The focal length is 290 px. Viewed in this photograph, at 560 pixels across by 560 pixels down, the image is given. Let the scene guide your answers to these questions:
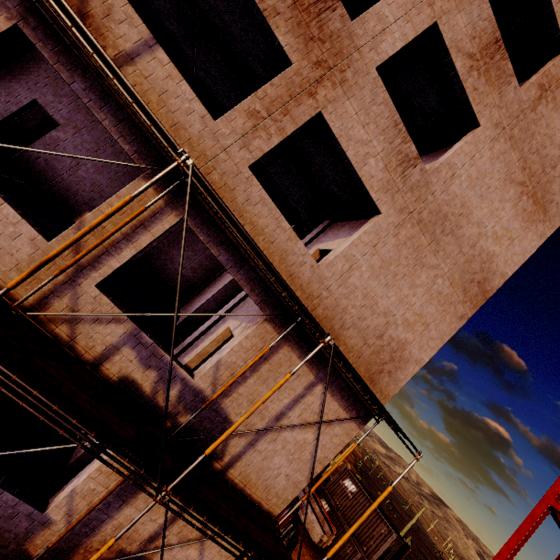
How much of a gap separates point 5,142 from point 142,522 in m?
15.3

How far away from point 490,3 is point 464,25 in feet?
13.4

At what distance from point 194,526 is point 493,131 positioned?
1207 centimetres

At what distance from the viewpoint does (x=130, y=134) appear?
5744 millimetres

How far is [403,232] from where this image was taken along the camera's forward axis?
792cm

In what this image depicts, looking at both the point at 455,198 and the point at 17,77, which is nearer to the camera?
the point at 455,198

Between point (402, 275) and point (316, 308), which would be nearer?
point (316, 308)

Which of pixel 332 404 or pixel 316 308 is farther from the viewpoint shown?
pixel 332 404

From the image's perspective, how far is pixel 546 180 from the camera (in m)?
9.30

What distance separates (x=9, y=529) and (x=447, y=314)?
1169cm

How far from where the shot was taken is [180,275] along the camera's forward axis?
182 inches

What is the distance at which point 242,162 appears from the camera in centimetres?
644

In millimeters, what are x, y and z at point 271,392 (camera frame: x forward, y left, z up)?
(5401, 158, -2089)

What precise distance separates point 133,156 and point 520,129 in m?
10.6

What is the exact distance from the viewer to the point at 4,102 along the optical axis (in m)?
11.3

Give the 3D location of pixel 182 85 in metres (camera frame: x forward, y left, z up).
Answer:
(5.91, 1.93, 3.85)

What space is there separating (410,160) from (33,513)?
1181 cm

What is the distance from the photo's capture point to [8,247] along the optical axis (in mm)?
5396

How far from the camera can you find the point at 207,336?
10150 mm

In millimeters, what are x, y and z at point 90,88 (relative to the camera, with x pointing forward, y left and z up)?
(5467, 3471, 3499)

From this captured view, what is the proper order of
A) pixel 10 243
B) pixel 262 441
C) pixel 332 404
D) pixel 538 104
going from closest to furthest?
1. pixel 10 243
2. pixel 262 441
3. pixel 332 404
4. pixel 538 104

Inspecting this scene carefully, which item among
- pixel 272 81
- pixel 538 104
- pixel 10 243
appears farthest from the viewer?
pixel 538 104

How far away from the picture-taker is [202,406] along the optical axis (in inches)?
260
